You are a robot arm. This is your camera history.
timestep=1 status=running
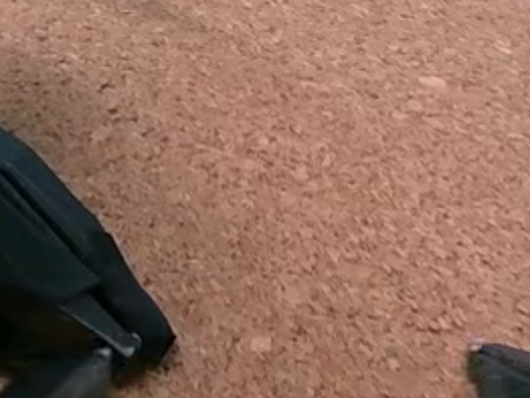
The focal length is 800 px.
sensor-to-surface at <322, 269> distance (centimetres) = 12.9
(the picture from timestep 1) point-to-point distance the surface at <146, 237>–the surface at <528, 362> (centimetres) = 6.3
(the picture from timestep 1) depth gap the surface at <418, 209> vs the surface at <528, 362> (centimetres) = 4.1
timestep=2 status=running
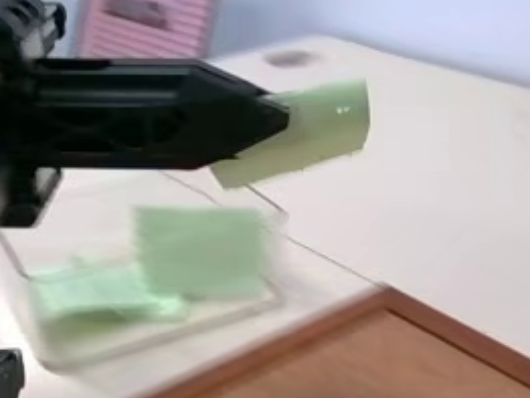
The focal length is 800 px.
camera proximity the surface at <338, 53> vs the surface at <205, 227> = surface at <205, 227>
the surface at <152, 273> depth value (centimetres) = 43.3
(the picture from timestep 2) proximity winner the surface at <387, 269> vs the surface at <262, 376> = surface at <262, 376>
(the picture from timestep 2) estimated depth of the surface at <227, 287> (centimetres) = 44.8
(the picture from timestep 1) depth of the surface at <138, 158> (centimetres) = 15.0
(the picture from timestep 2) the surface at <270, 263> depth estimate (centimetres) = 45.0
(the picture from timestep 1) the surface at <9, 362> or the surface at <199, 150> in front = surface at <9, 362>
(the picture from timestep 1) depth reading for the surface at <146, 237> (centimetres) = 13.2
